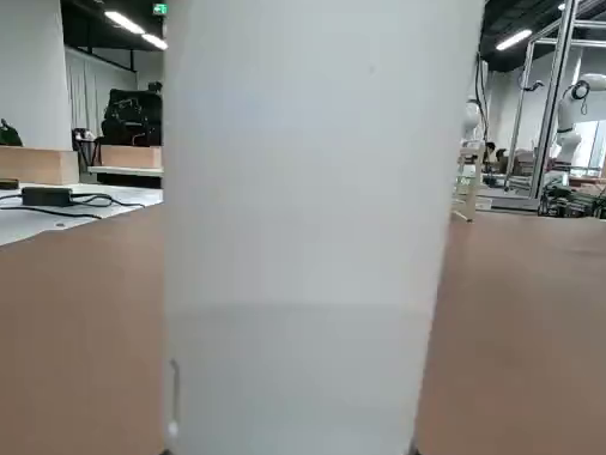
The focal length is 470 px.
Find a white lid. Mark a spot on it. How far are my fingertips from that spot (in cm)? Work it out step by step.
Where the fingertips would meet: pixel (299, 438), depth ≈ 15.6 cm
White lid: pixel (300, 234), depth ≈ 8.1 cm
Ahead = object depth − fingertip depth = 8.1 − 15.6 = -7.5 cm
Right of the fingertips ≈ 0.4 cm
Down from the fingertips ≈ -6.0 cm
Total distance = √(ahead² + right² + down²) = √((-7.5)² + 0.4² + (-6.0)²) = 9.6 cm
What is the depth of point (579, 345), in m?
0.368
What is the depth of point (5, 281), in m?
0.420
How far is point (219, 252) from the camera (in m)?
0.084
